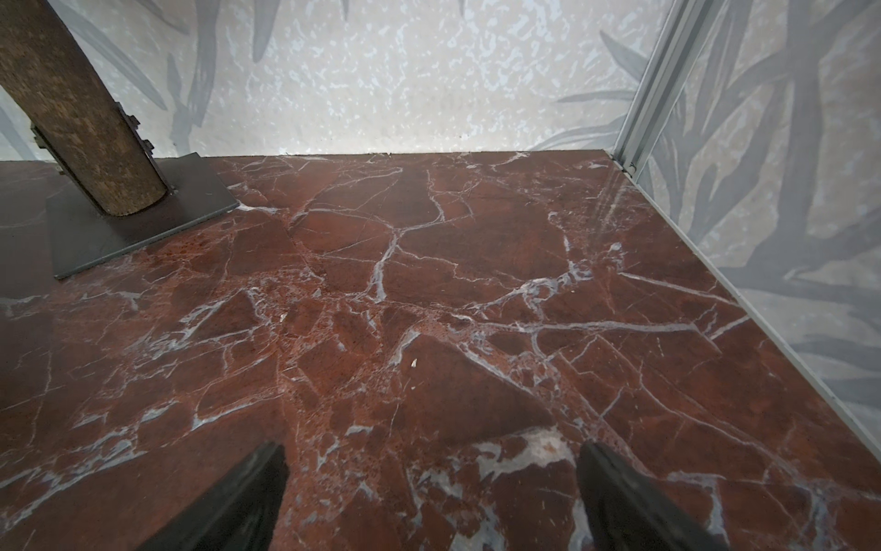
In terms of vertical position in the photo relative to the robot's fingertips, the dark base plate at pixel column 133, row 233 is further up.
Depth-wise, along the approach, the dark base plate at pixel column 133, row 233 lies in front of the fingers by 20.5cm.
